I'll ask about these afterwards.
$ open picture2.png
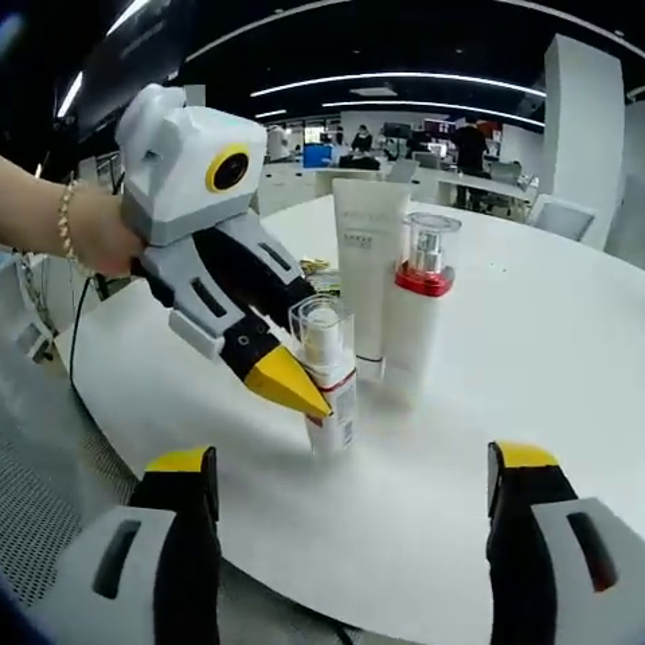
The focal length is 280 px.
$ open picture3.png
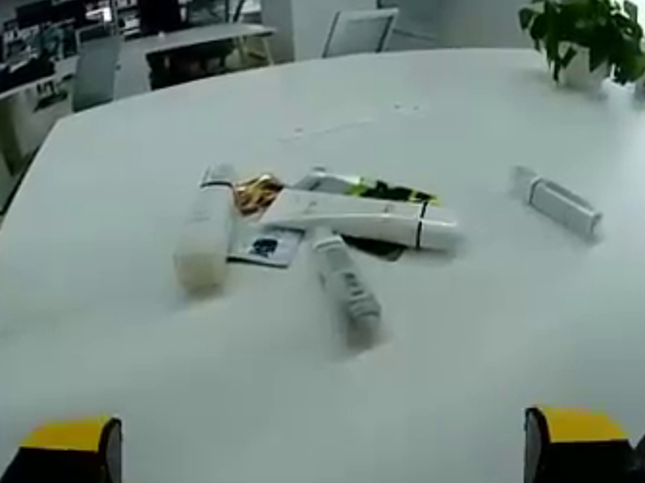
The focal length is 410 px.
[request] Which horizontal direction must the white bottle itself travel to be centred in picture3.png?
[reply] Right.
